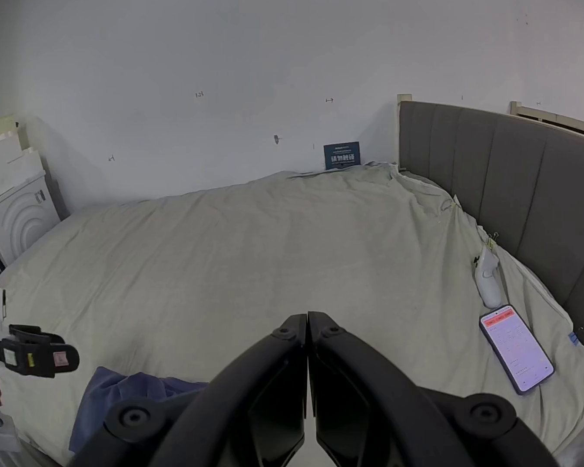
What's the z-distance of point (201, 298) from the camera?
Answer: ~19.9 in
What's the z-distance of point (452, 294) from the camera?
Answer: ~15.3 in
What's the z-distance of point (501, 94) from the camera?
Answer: ~35.8 in
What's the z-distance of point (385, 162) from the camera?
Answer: ~45.6 in
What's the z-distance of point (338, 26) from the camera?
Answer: ~32.6 in
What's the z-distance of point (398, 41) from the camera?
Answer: ~33.2 in
